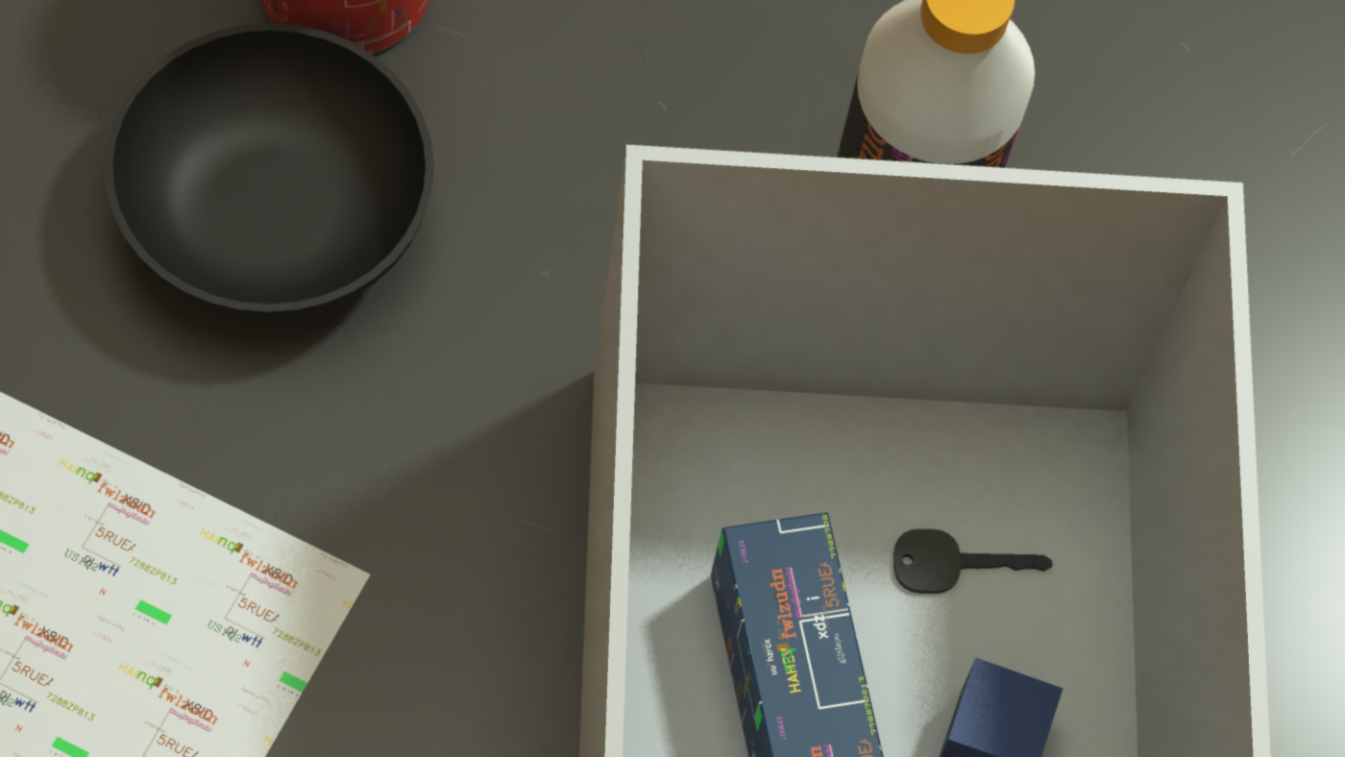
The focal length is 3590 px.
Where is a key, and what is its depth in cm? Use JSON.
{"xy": [947, 561], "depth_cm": 127.6}
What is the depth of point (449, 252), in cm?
131.9
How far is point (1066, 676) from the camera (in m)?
1.26
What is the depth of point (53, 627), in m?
1.24
